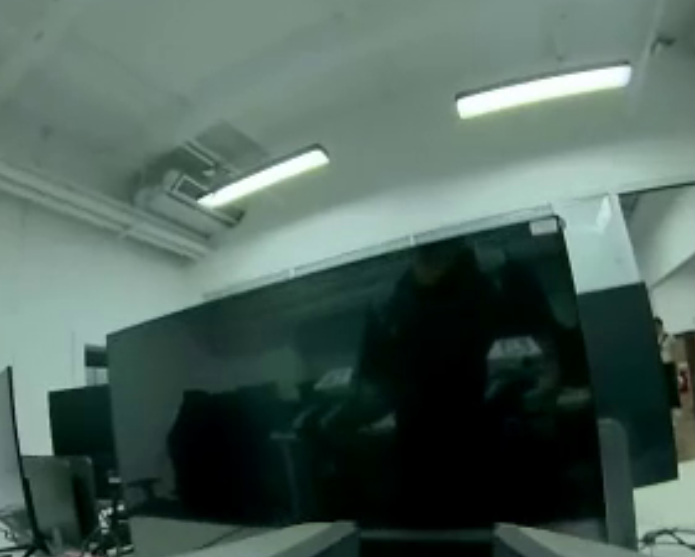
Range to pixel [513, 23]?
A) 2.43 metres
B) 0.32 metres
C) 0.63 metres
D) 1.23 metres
A) 2.43 metres
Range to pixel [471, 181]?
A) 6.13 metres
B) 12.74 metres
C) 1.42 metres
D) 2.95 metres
D) 2.95 metres
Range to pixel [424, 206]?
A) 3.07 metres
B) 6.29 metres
A) 3.07 metres
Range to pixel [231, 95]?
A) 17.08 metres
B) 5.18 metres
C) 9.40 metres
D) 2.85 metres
D) 2.85 metres
